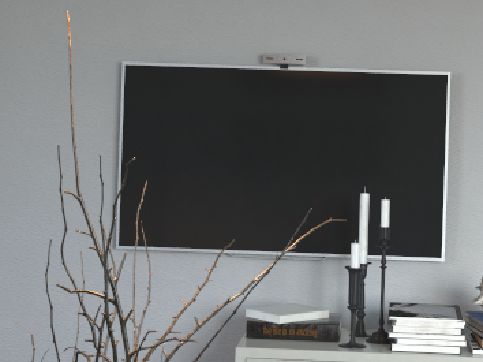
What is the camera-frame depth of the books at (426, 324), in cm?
357.4
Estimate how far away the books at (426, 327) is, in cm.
357.9
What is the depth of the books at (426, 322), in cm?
356.9
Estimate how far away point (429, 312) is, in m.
3.57
